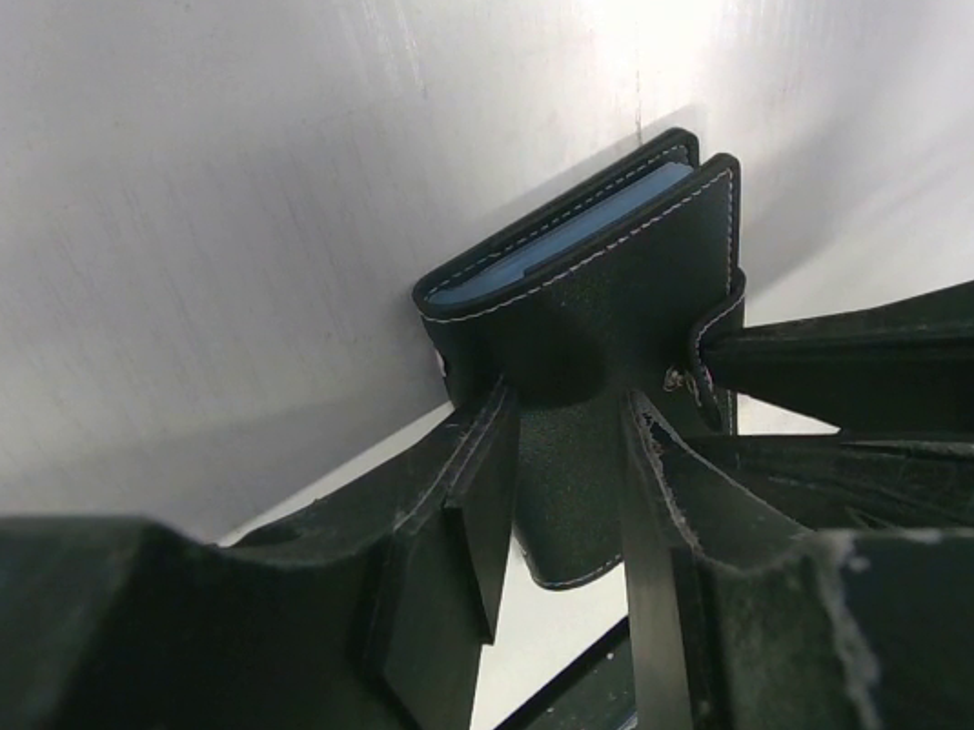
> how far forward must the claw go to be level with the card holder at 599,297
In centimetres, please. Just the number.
1.3
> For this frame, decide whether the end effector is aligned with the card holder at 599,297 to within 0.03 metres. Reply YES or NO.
YES
